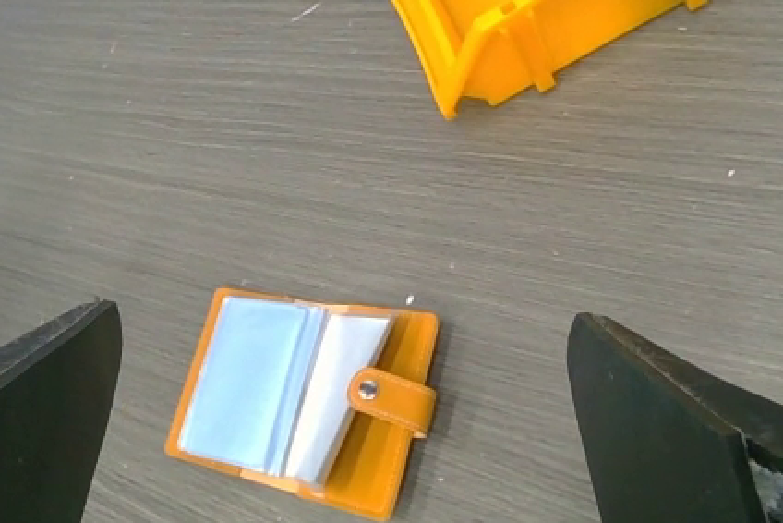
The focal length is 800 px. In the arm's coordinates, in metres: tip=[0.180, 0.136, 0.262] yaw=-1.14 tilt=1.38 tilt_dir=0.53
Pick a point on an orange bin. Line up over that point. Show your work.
Orange bin: pixel (512, 2)
Where the gripper would land: (613, 508)
Gap right in the image: about 0.001 m
Gap up in the image: about 0.223 m
Image right, in the arm's axes = (cos(yaw), sin(yaw)) = (cos(-1.14), sin(-1.14)) = (0.418, -0.909)
Image up, in the arm's axes = (-sin(yaw), cos(yaw)) = (0.909, 0.418)
Move = gap right * image right + gap up * image up = 0.001 * (0.418, -0.909) + 0.223 * (0.909, 0.418) = (0.203, 0.092) m
New position = tip + move = (0.180, 0.136) + (0.203, 0.092) = (0.383, 0.228) m
Distance to move = sqrt(0.203^2 + 0.092^2) = 0.223 m
Lined up before moving (within 0.02 m)? 0.223 >= 0.02, so no
